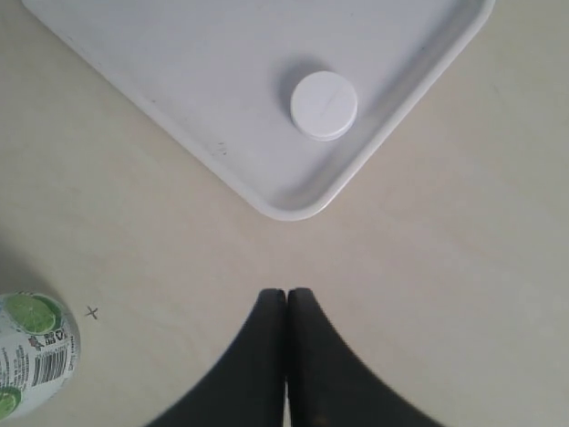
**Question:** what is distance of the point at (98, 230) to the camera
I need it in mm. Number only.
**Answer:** 294

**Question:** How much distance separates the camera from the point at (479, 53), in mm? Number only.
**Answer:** 269

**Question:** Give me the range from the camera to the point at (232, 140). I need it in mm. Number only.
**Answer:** 283

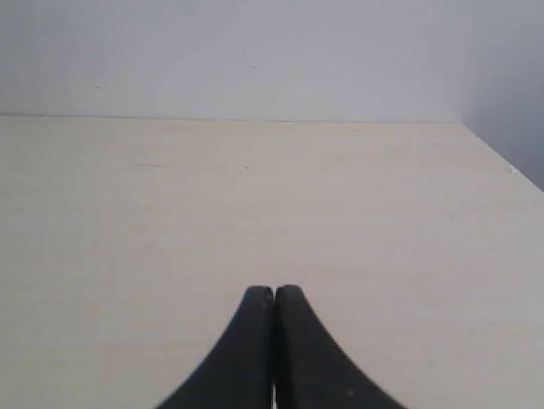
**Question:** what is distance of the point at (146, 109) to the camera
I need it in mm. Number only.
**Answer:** 669

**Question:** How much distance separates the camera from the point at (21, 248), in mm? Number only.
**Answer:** 419

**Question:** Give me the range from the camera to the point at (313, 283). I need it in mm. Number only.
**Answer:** 412

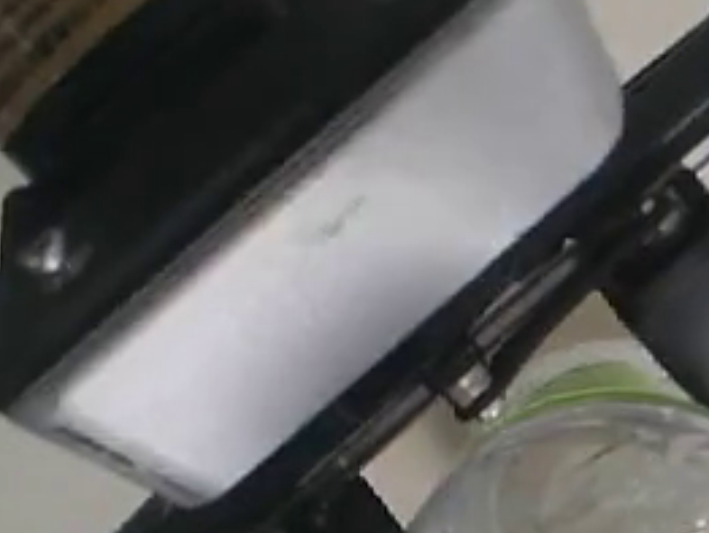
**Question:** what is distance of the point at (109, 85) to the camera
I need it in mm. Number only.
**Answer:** 201

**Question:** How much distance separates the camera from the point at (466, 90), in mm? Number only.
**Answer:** 136

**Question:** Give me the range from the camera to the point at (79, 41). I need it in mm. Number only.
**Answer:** 200

